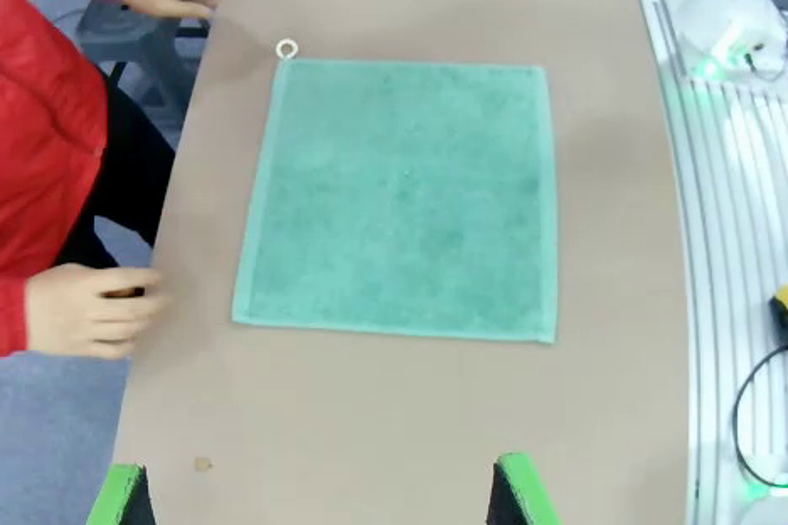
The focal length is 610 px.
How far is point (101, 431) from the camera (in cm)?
156.5
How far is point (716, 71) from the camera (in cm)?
79.6
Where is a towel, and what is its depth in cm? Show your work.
Position in the image: (409, 197)
Opposite edges: (250, 190), (556, 206)
Size in pixels = sqrt((556 - 250)**2 + (206 - 190)**2) = 306 px
Actual size ~ 34.4 cm
Depth = focal length * actual size / size in pixels = 610 * 34.4 / 306 = 68.6 cm
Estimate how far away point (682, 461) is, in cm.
53.3
